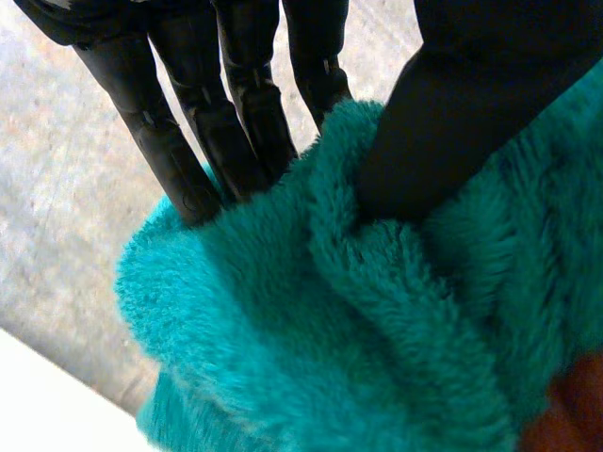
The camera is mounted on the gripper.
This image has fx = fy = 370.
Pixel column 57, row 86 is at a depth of 16 in.
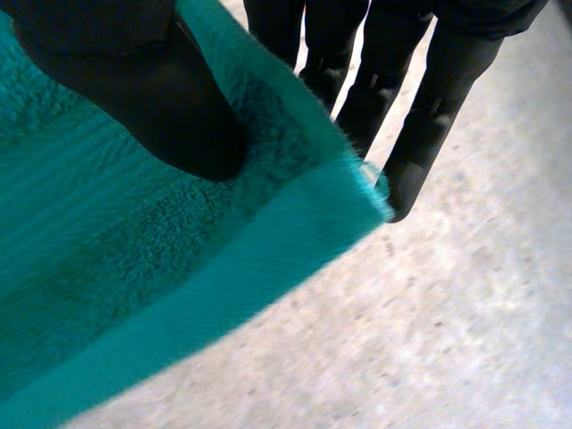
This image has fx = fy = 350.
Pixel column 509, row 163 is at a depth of 33 in.
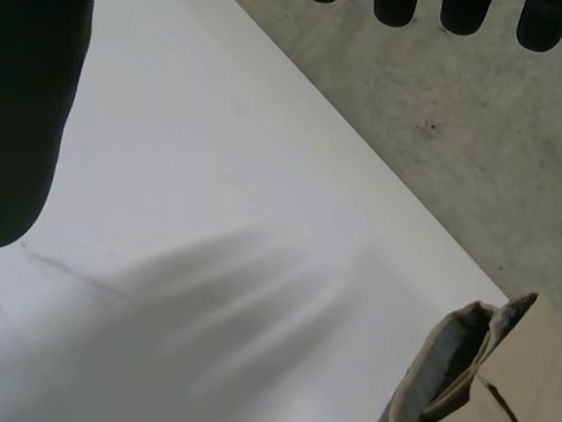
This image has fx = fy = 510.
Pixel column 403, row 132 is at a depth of 26 in.
